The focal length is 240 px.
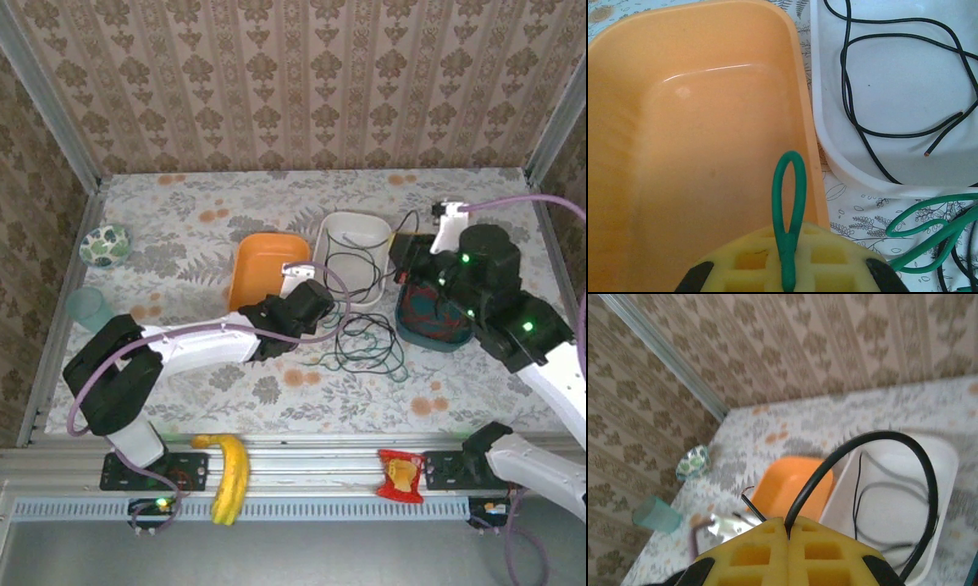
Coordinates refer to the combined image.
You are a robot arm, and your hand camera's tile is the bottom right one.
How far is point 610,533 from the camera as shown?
0.667m

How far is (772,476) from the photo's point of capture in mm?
532

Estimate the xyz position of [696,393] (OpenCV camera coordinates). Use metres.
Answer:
(-0.334, -0.175, 0.894)

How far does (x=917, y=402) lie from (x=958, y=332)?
151 millimetres

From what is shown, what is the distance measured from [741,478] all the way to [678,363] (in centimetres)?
48.0

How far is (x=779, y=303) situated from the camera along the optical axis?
0.545 meters

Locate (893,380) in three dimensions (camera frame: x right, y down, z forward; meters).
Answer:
(0.274, -0.149, 0.596)

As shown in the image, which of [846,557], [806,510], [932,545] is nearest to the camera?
[846,557]

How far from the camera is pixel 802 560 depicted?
0.205 ft

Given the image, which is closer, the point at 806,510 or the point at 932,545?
the point at 932,545

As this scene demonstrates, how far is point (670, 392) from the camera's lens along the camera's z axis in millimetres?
820

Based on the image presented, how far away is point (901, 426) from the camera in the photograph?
1.663 ft

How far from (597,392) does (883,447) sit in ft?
2.459

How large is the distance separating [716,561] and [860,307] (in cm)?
55.4

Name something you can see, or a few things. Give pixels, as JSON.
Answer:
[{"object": "white bin", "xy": [947, 470]}, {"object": "black cable", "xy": [920, 459]}]

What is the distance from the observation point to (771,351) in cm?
66.1

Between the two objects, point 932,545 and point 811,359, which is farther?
point 811,359

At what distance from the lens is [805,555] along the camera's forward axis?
0.215 ft
